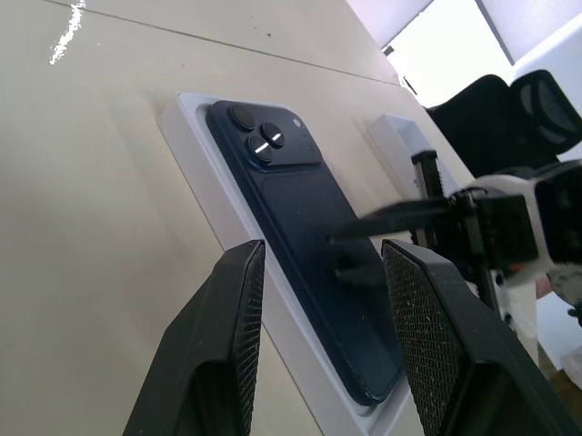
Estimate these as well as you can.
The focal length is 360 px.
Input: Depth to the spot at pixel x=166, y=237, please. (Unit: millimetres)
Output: 153 mm
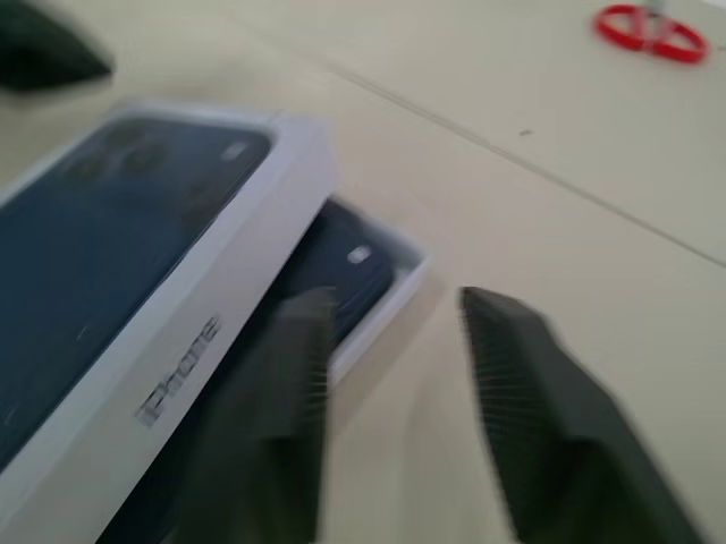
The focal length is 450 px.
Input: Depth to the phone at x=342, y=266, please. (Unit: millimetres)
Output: 142 mm
